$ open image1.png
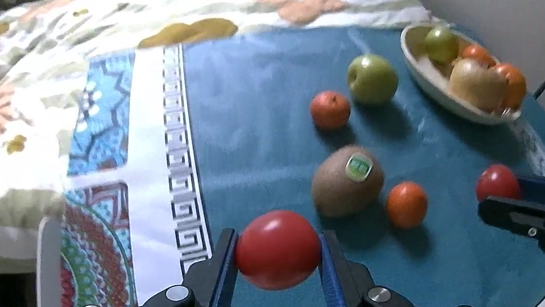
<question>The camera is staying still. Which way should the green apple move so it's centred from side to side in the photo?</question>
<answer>left</answer>
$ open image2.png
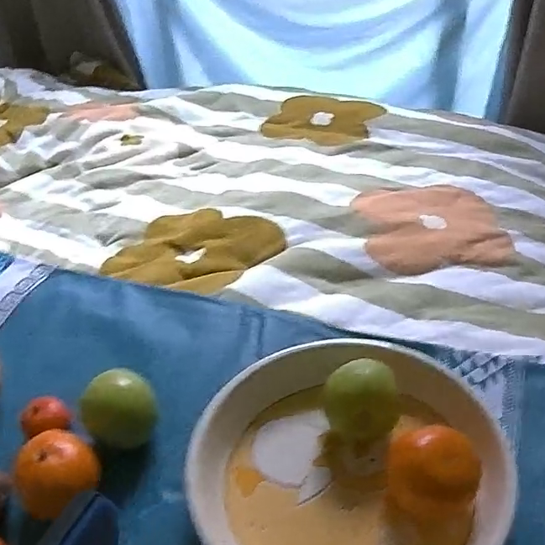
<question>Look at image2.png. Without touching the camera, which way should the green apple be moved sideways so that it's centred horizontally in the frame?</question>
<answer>right</answer>
